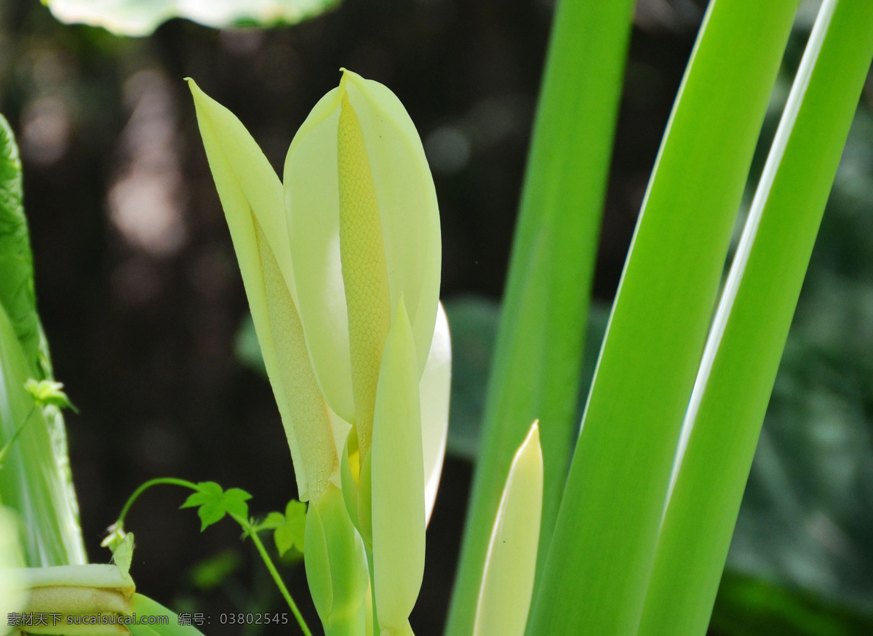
Please tell me whether the green foliage near (217, 504) or the narrow yellow bud near (361, 267) is farther from the camera. the green foliage
how long the green foliage near (217, 504) is? Write numbers in words. two centimetres
What's the z-distance of the yellow-green leaf sheath near (270, 286) from the camera? Write numbers in words. thirty-five centimetres
